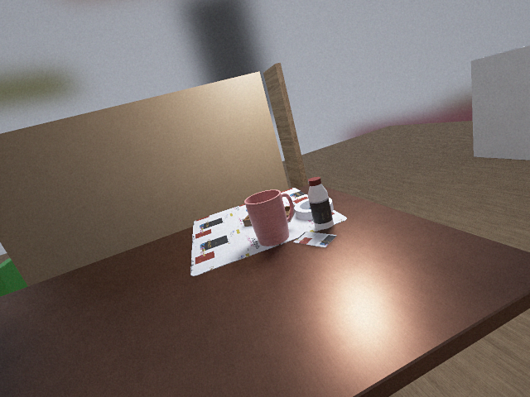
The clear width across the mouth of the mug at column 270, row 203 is 0.083m.
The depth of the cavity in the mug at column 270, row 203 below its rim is 0.110m.
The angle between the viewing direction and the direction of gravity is 73°.
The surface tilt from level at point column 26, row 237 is 90°.
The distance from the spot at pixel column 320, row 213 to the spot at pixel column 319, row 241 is 0.070m.
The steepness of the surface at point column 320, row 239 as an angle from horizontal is 0°.
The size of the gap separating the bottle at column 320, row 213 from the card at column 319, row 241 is 0.018m.
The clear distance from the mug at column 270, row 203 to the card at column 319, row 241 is 0.024m.
